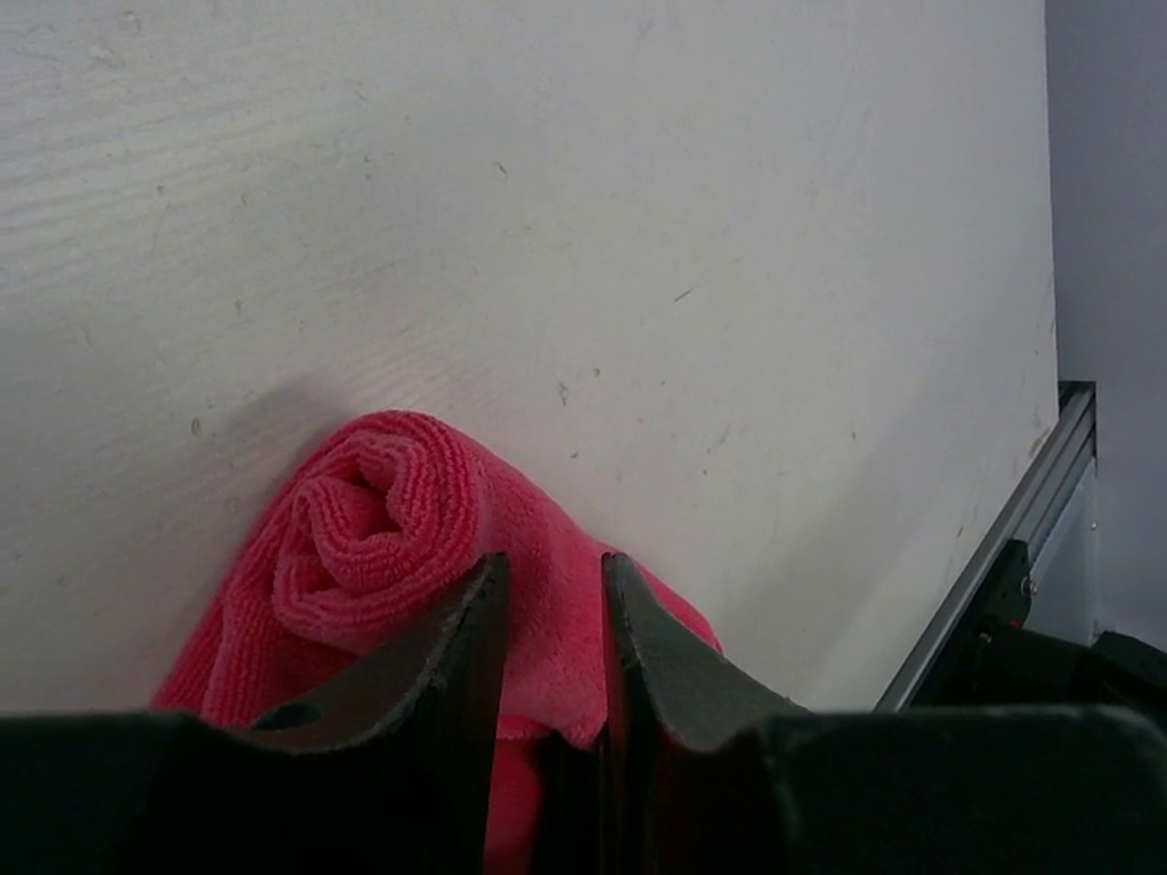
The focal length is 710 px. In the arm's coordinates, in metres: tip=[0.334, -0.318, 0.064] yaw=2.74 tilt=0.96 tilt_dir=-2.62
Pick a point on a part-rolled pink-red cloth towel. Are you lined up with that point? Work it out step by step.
Part-rolled pink-red cloth towel: pixel (391, 511)
Spot straight below the gripper: (535, 553)
Offset right in the image ≈ -0.029 m
Offset up in the image ≈ 0.012 m
Image right, in the arm's axes = (cos(yaw), sin(yaw)) = (cos(2.74), sin(2.74)) = (-0.920, 0.391)
Image up, in the arm's axes = (-sin(yaw), cos(yaw)) = (-0.391, -0.920)
Move = offset right × image right + offset up × image up = -0.029 × (-0.920, 0.391) + 0.012 × (-0.391, -0.920) = (0.022, -0.022) m
Target = tip + move = (0.334, -0.318) + (0.022, -0.022) = (0.356, -0.340) m
Distance to move = √(0.022² + (-0.022)²) = 0.031 m
Lined up (within 0.02 m)? 0.031 ≥ 0.02, so no
